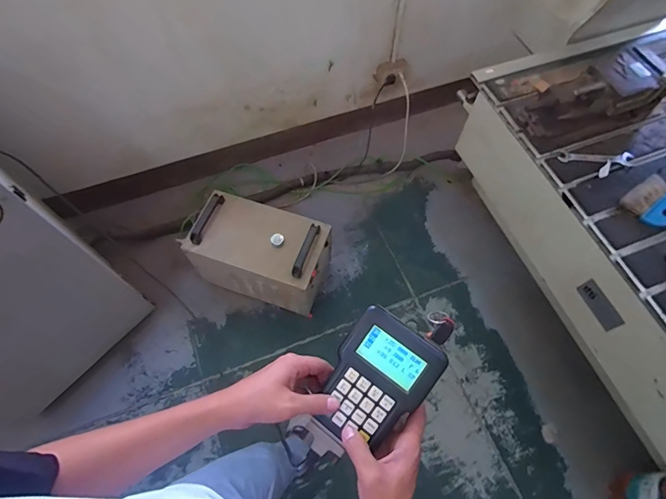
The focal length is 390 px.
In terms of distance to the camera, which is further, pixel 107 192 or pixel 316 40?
pixel 107 192

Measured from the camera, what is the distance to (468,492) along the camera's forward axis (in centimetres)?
131.4

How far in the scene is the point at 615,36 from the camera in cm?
122.8

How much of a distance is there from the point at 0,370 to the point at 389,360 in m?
1.156

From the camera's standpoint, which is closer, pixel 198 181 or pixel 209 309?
pixel 209 309

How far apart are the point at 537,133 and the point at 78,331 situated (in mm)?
1394

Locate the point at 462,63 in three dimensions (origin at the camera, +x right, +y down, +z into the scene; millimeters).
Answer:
(662, -954, 2002)

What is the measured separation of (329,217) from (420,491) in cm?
114.9

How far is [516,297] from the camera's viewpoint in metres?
1.599

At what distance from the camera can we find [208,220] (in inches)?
55.34

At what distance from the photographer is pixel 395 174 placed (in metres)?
1.913

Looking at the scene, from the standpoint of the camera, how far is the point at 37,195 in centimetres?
162.5

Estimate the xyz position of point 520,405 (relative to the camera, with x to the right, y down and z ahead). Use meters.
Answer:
(0.691, 0.575, 1.444)

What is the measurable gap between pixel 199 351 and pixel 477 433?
42.88 inches

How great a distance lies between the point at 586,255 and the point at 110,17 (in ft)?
5.354

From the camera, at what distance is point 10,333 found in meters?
0.984

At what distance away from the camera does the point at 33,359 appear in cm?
110.6

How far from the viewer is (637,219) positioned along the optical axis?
36.67 inches

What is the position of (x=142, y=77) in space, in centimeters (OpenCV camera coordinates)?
(-71.9, -65.2, 147.6)

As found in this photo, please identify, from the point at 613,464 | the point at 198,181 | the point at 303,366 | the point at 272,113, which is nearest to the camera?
the point at 303,366

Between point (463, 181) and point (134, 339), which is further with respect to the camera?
point (463, 181)

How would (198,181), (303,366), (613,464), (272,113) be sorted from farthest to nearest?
(198,181) → (272,113) → (613,464) → (303,366)

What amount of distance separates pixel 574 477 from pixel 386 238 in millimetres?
1110
